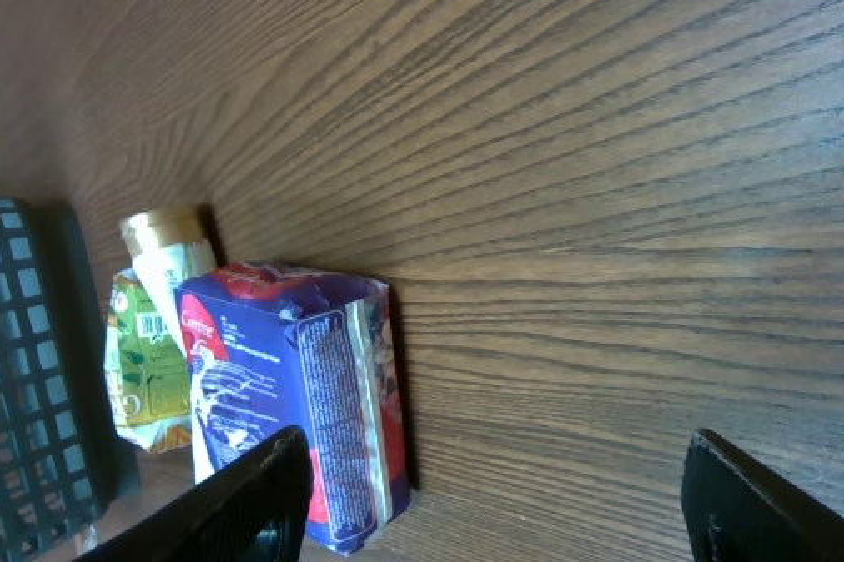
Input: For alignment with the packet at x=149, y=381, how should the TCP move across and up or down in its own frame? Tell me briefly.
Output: Move 255 millimeters left and 174 millimeters down.
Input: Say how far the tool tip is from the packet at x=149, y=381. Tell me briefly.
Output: The fingertips are 396 millimeters from the packet at x=149, y=381.
